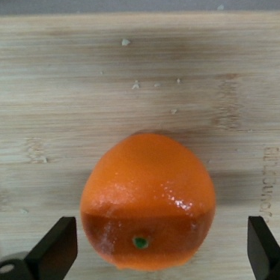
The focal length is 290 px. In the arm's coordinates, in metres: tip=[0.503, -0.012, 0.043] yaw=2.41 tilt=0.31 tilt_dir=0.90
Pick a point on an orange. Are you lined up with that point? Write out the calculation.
Orange: pixel (147, 201)
Where the gripper would land: (163, 222)
Gap right in the image ≈ -0.005 m
Gap up in the image ≈ 0.030 m
Image right, in the arm's axes = (cos(yaw), sin(yaw)) = (cos(2.41), sin(2.41)) = (-0.744, 0.668)
Image up, in the arm's axes = (-sin(yaw), cos(yaw)) = (-0.668, -0.744)
Move = gap right × image right + gap up × image up = -0.005 × (-0.744, 0.668) + 0.030 × (-0.668, -0.744) = (-0.016, -0.026) m
Target = tip + move = (0.503, -0.012) + (-0.016, -0.026) = (0.487, -0.038) m
Length of the move = √((-0.016)² + (-0.026)²) = 0.031 m
Lined up (within 0.02 m)? 0.031 ≥ 0.02, so no
